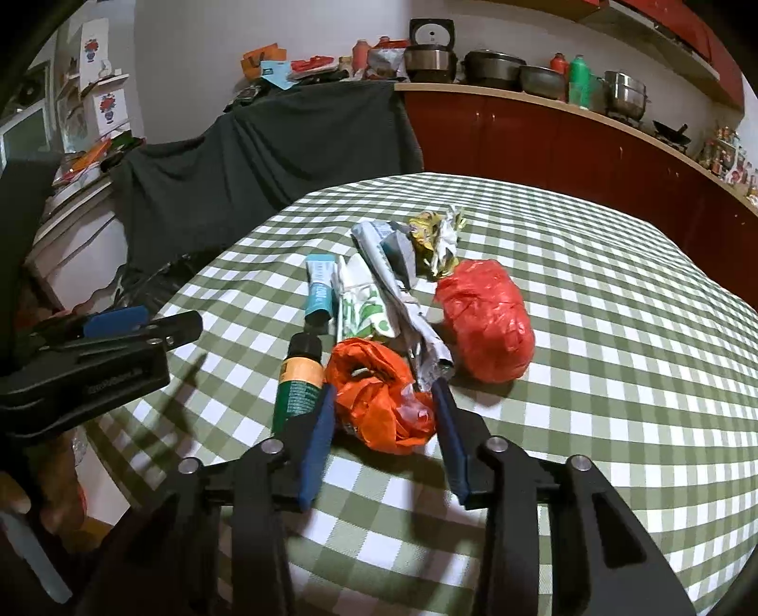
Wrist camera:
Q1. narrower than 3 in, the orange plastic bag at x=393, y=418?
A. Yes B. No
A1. A. Yes

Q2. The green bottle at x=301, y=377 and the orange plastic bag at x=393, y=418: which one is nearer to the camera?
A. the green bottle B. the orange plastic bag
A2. B. the orange plastic bag

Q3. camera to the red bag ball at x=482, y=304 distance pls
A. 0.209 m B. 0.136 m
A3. B. 0.136 m

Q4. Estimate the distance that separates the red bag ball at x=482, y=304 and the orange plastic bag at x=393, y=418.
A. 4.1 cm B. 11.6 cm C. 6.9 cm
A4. C. 6.9 cm

